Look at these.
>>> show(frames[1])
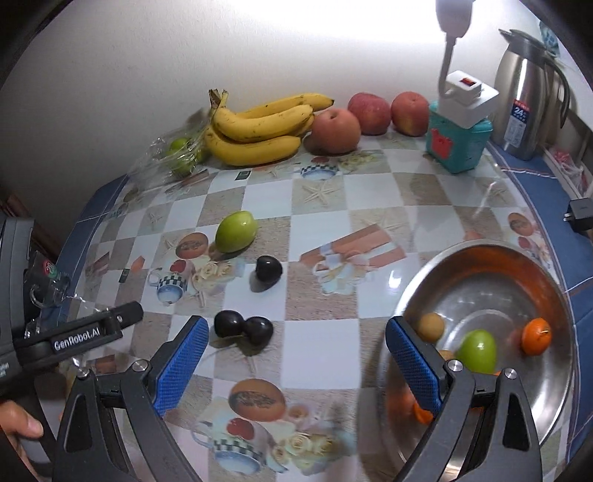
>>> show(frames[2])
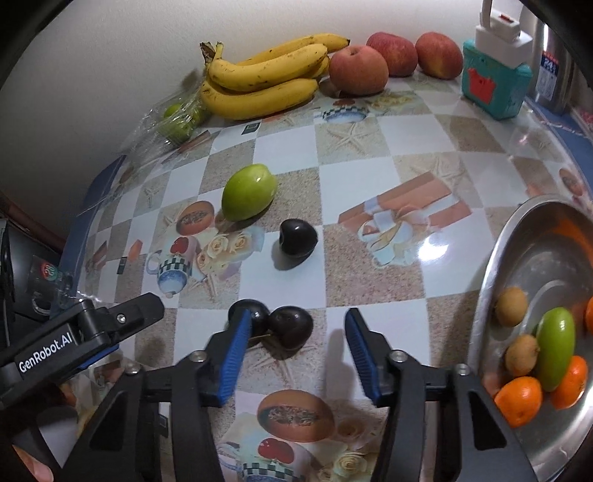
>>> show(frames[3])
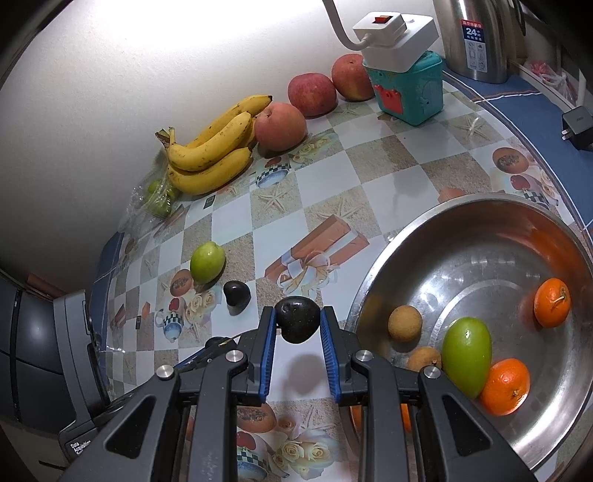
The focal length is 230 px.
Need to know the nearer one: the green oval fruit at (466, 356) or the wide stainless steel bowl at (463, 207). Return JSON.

{"result": "green oval fruit"}

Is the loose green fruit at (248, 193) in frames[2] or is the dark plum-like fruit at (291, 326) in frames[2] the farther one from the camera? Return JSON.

{"result": "loose green fruit"}

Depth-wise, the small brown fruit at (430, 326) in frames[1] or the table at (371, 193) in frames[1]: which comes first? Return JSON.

{"result": "small brown fruit"}

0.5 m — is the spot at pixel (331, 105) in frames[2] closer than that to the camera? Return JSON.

{"result": true}

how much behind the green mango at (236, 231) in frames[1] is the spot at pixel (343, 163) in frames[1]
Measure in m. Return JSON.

{"result_m": 0.066}

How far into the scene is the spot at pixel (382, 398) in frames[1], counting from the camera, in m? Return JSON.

{"result_m": 0.124}

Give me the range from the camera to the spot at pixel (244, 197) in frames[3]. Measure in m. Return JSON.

{"result_m": 0.293}

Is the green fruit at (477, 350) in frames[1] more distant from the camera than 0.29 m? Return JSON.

{"result": false}

